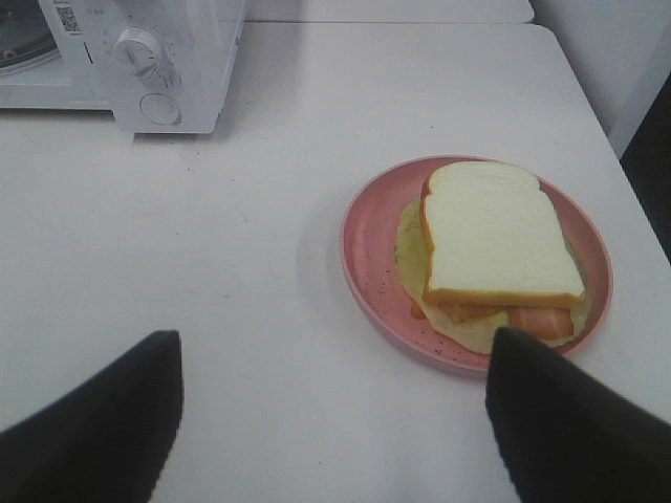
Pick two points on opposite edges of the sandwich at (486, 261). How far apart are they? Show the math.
Physical span ~ 12.3 cm
Endpoints: (406, 291), (562, 233)
Apparent span = sqrt((562 - 406)**2 + (291 - 233)**2) = 166 px
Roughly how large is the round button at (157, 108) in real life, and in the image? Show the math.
Physical span ~ 3.5 cm
Endpoints: (141, 108), (178, 108)
Apparent span = 178 - 141 = 37 px
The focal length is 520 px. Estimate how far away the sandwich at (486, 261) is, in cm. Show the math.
Depth = focal length * physical span / apparent span = 520 * 12.3 / 166 = 38.5 cm
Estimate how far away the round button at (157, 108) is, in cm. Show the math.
Depth = focal length * physical span / apparent span = 520 * 3.5 / 37 = 49.2 cm
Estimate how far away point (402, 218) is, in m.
0.447
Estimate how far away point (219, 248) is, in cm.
44.7
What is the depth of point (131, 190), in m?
0.493
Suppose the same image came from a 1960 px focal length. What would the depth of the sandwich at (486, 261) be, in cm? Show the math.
Depth = focal length * physical span / apparent span = 1960 * 12.3 / 166 = 145.2 cm
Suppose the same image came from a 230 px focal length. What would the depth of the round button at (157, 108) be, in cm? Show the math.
Depth = focal length * physical span / apparent span = 230 * 3.5 / 37 = 21.8 cm
